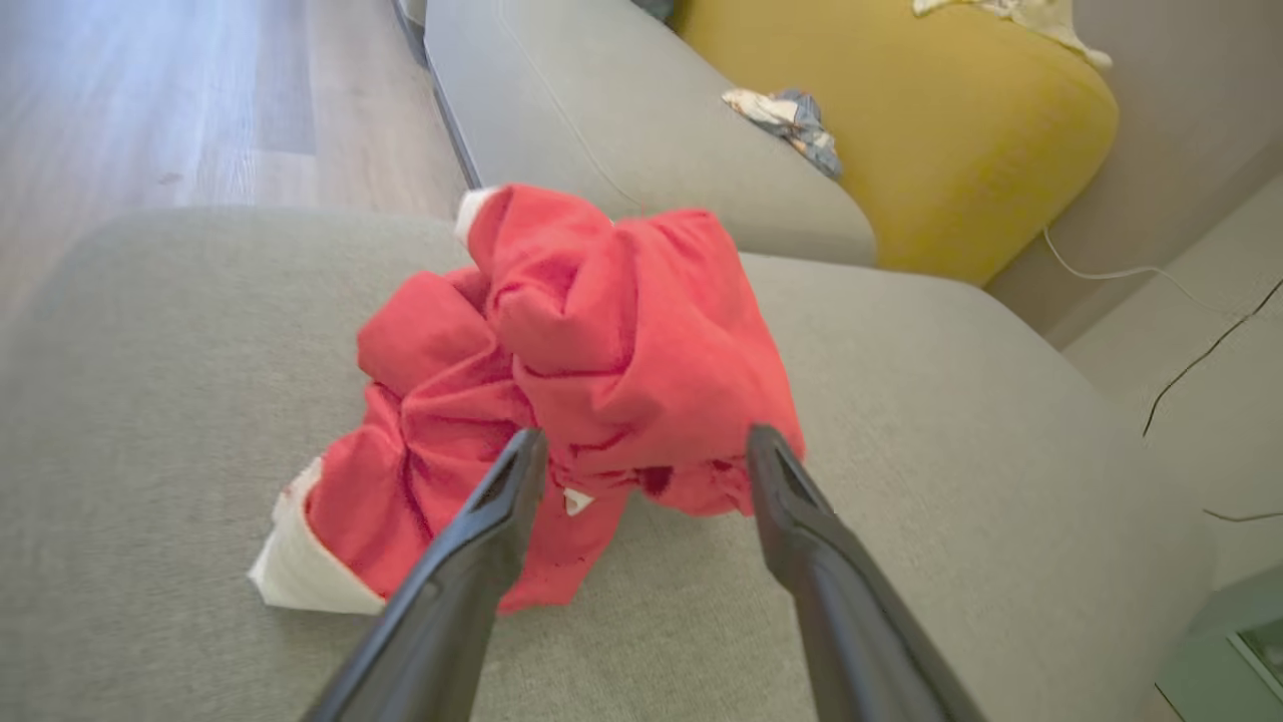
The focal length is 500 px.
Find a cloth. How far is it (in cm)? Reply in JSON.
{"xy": [782, 113], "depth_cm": 95.4}
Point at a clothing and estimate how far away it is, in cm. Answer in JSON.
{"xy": [1048, 26], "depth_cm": 85.4}
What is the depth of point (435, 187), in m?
1.111
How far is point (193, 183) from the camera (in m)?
0.858
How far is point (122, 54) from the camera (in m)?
1.060
